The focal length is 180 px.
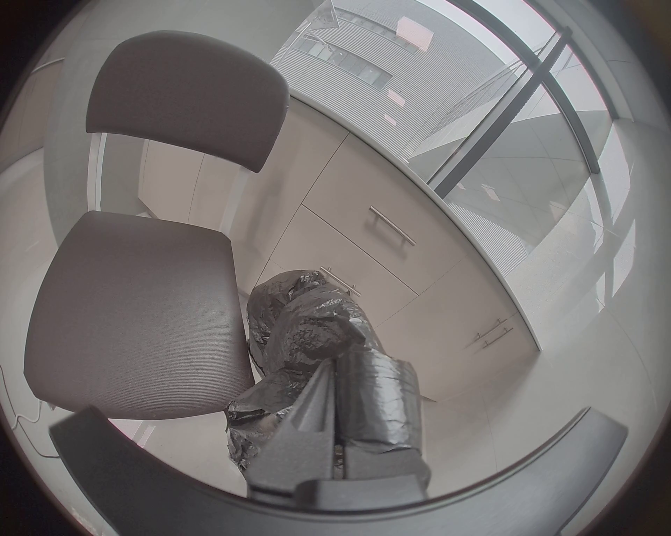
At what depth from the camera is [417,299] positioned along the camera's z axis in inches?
21.54

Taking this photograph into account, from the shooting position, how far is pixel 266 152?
30.9cm

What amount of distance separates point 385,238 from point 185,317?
0.469 meters

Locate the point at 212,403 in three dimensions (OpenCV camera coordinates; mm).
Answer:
(-158, 174, 171)

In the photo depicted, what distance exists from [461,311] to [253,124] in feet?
2.497

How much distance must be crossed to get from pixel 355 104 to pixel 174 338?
3.508 ft

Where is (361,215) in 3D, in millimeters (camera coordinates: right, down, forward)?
(69, -138, 457)

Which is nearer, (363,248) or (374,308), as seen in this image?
(363,248)

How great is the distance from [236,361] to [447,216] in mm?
542

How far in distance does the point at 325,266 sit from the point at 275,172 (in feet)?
1.009

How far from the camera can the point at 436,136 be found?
0.721m

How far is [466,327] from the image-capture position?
22.15 inches

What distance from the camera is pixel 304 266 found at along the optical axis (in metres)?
0.575

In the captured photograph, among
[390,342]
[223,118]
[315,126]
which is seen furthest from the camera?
[390,342]

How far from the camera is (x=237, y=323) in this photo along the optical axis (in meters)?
0.278

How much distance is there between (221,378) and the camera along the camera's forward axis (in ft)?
0.653

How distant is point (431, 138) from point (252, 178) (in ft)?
2.867

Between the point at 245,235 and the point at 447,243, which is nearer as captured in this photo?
the point at 447,243

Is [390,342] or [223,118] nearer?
[223,118]

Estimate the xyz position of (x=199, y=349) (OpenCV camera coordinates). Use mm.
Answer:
(-191, 113, 204)

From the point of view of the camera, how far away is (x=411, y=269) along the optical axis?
1.646 ft

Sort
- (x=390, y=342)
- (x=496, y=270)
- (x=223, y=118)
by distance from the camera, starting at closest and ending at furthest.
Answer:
1. (x=223, y=118)
2. (x=496, y=270)
3. (x=390, y=342)

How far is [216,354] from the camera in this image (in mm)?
217
